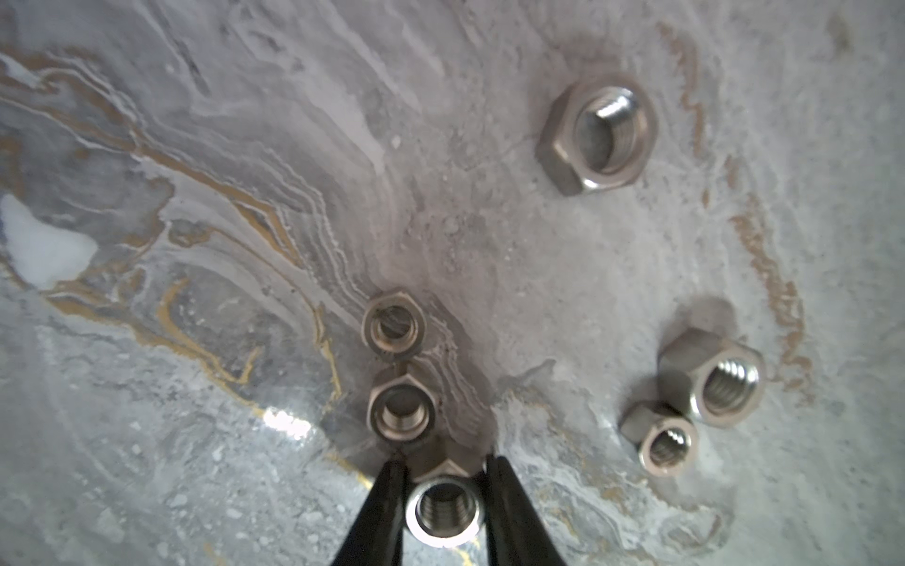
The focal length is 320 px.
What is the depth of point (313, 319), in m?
0.086
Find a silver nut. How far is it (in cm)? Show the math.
Pixel: (658, 431)
Endpoints: (637, 455), (682, 416)
Size in pixels = √((682 - 637)² + (455 - 416)²) = 60 px
Actual size ≈ 1.7 cm
Distance = focal length × actual size / size in pixels = 320 × 1.7 / 60 = 9.1 cm
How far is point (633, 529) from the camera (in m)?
0.111
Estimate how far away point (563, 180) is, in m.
0.081
